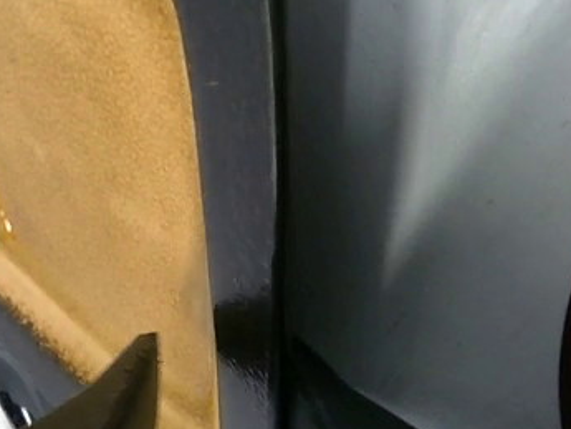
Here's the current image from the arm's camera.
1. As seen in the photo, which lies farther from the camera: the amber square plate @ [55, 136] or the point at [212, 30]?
amber square plate @ [55, 136]
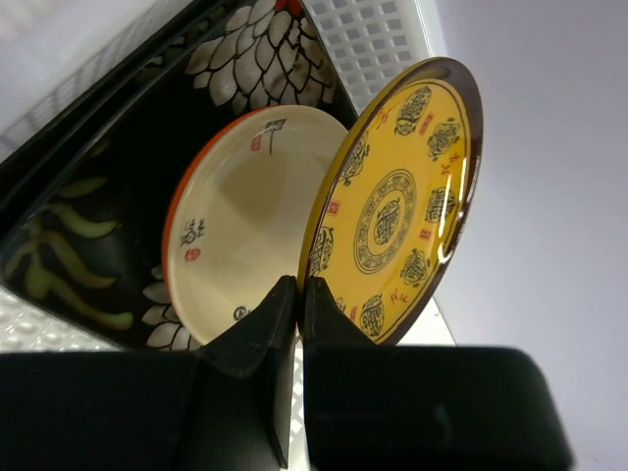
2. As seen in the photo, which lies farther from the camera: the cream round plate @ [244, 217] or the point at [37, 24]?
cream round plate @ [244, 217]
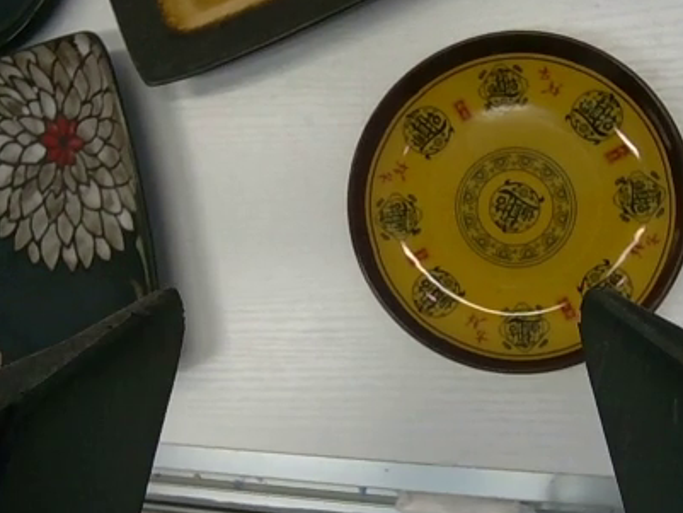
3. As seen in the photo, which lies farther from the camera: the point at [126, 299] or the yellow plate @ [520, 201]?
point at [126, 299]
